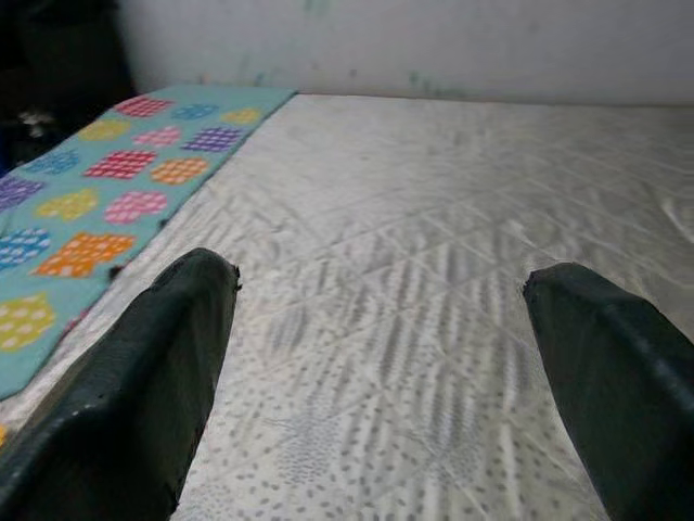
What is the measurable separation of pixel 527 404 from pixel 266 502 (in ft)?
0.98

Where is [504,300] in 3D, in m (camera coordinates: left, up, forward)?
(-0.226, -0.062, 0.632)

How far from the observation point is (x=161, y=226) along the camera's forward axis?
82.5 centimetres

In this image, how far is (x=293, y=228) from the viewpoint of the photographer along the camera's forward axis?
797 mm

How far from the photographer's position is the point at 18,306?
0.66m

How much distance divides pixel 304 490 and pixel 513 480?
0.669 ft

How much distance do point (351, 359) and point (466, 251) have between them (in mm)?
288

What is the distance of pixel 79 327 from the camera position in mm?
628

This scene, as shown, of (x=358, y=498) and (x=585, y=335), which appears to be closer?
(x=585, y=335)

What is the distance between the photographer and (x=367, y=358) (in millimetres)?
556

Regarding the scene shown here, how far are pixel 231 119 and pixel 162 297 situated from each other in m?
1.23

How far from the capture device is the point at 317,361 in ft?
1.82

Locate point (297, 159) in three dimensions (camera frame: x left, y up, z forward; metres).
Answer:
(0.111, 0.224, 1.021)

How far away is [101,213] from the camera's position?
872 millimetres

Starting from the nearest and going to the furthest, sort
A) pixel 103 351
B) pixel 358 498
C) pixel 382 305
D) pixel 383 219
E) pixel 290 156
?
pixel 103 351 < pixel 358 498 < pixel 382 305 < pixel 383 219 < pixel 290 156

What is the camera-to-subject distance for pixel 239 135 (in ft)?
3.73

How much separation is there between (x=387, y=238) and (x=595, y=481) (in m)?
0.68

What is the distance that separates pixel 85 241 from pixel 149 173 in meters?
0.25

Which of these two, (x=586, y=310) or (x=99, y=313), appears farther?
(x=99, y=313)

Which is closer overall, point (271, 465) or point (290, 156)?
point (271, 465)

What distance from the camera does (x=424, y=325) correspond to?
598 millimetres

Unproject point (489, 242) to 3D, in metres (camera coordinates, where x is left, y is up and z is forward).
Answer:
(-0.239, 0.023, 0.742)

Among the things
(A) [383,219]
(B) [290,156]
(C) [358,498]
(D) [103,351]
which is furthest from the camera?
(B) [290,156]
